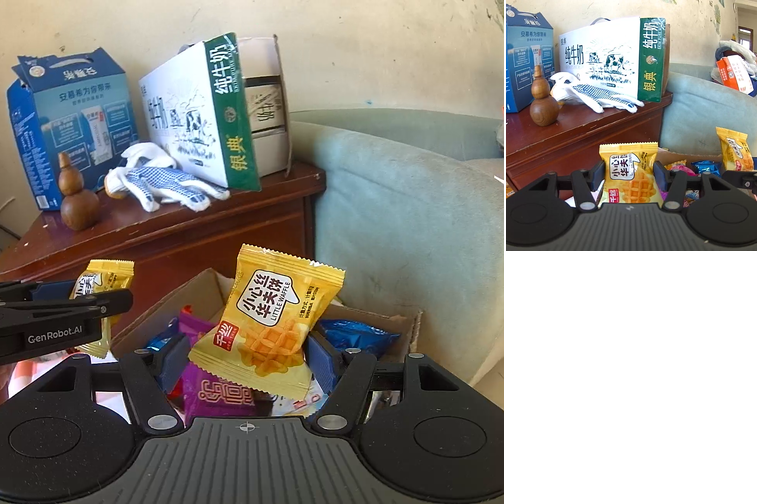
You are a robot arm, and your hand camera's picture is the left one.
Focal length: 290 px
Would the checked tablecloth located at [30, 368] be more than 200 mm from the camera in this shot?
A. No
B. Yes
B. Yes
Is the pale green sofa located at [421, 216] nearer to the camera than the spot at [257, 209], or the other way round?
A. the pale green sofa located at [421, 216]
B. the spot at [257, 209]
A. the pale green sofa located at [421, 216]
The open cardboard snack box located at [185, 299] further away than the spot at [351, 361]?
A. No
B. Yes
B. Yes
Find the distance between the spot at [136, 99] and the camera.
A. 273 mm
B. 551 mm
B. 551 mm
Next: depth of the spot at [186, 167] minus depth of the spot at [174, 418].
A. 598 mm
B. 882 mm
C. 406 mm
C. 406 mm
